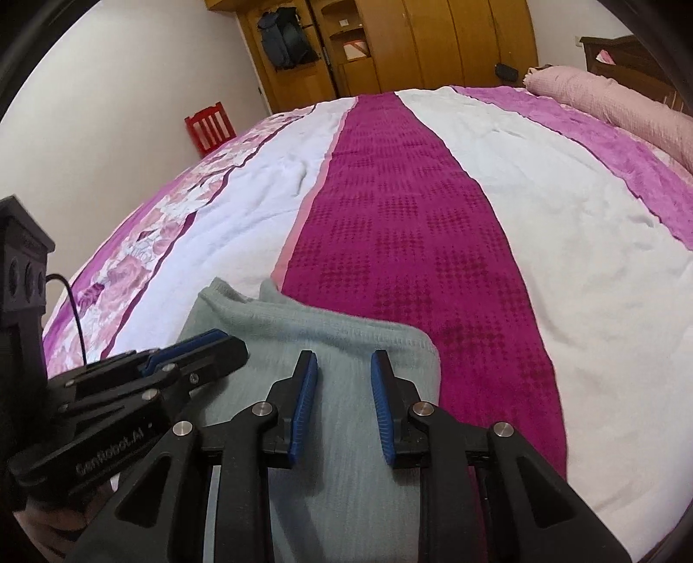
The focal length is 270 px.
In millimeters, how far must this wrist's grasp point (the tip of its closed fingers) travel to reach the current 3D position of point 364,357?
8

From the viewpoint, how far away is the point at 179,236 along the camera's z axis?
1.080 ft

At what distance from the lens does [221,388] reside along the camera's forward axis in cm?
12.8

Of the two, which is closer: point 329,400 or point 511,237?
point 329,400

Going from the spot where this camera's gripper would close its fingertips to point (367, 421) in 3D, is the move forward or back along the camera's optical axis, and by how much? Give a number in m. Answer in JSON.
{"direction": "back", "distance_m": 0.024}

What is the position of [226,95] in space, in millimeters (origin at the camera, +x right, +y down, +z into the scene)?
(-1261, -2027, 1986)

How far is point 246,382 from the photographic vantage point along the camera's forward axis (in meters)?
0.129

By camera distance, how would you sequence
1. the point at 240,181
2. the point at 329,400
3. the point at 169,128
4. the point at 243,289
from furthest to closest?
the point at 169,128, the point at 240,181, the point at 243,289, the point at 329,400

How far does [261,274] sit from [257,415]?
162 millimetres

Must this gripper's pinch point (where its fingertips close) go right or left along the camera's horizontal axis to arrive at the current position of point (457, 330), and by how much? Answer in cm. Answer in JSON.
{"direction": "right", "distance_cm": 6.2}

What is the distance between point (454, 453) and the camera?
0.186ft

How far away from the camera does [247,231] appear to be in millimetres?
278

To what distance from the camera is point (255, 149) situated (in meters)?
0.568

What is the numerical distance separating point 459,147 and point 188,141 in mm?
2255

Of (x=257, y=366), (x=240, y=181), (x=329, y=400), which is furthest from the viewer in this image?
(x=240, y=181)

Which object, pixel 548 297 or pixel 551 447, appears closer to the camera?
pixel 551 447

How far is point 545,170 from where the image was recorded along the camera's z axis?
24.0 cm

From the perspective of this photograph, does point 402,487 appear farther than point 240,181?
No

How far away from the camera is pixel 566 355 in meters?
0.112

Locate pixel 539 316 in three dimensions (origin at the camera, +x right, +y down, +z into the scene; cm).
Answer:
(11.9, 1.6, 13.4)

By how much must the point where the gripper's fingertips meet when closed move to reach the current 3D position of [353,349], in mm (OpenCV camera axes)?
(2, -7, 0)

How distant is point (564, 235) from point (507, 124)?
38.1 centimetres

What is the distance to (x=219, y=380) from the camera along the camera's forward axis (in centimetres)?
13.1

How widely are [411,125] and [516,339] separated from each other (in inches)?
19.12

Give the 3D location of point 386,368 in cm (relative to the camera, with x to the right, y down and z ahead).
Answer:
(1.6, 3.2, 10.5)

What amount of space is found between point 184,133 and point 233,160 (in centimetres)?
178.5

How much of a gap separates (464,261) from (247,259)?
0.190 m
